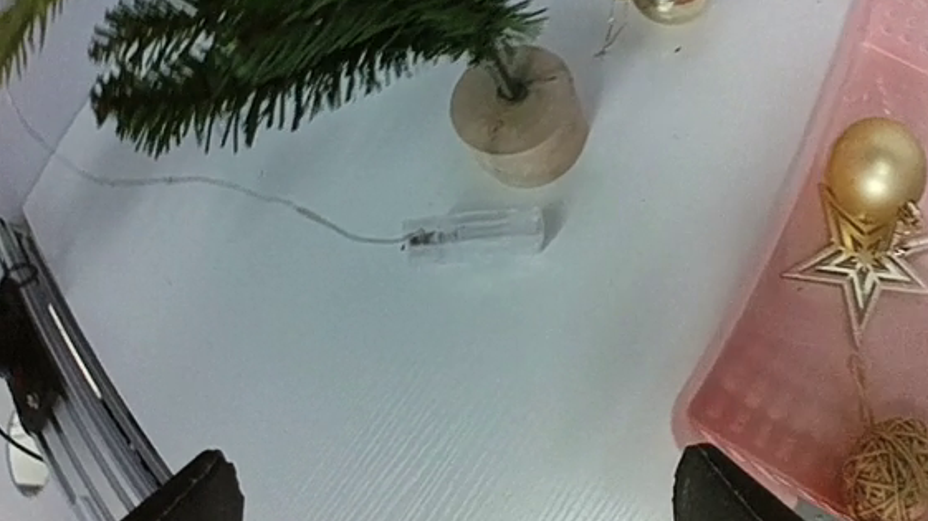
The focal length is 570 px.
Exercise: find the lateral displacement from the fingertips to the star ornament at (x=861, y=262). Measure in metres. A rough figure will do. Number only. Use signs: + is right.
0.22
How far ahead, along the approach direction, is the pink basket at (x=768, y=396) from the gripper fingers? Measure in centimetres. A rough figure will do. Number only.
12
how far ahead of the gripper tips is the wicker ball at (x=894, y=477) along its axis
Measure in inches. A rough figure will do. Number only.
2
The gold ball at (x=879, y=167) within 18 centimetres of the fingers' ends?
nope
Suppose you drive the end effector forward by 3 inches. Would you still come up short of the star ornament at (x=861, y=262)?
yep
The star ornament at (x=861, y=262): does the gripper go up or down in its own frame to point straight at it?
down
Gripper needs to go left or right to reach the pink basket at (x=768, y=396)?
right
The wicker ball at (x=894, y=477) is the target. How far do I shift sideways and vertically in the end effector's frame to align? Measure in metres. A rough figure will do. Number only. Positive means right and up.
[0.19, -0.10]
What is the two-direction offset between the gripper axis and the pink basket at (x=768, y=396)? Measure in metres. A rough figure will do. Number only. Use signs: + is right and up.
[0.16, -0.12]
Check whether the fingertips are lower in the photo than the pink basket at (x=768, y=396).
yep
